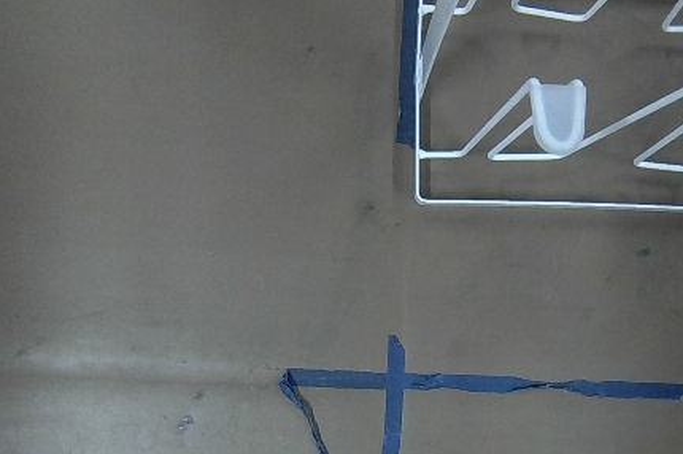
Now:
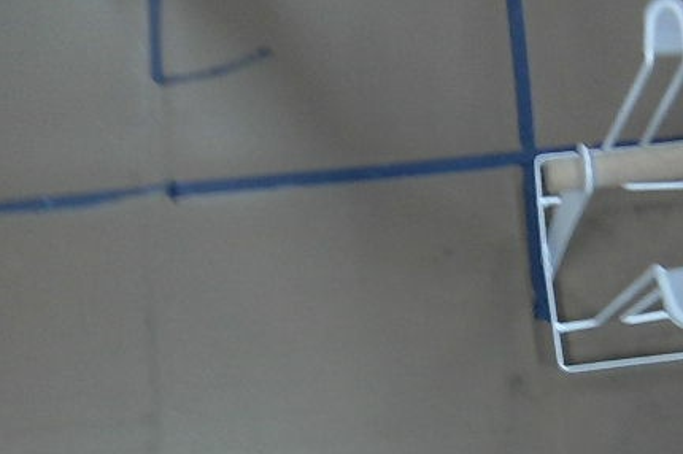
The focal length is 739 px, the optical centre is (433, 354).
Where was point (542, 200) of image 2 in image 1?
[423, 7]
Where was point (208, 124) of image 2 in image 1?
out of view
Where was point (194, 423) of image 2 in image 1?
out of view
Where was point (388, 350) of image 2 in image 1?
[226, 147]
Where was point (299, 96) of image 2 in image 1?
out of view
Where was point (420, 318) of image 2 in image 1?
[267, 116]
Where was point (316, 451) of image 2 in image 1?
[131, 252]
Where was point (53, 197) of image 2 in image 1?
out of view
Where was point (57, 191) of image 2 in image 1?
out of view
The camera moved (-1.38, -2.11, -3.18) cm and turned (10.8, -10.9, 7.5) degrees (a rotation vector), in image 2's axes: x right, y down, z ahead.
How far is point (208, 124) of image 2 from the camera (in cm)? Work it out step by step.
Same point in image 1: out of view, so can't triangulate
Depth ≈ 50.6 cm
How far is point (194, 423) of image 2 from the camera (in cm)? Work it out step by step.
Same point in image 1: out of view, so can't triangulate
Depth ≈ 48.4 cm
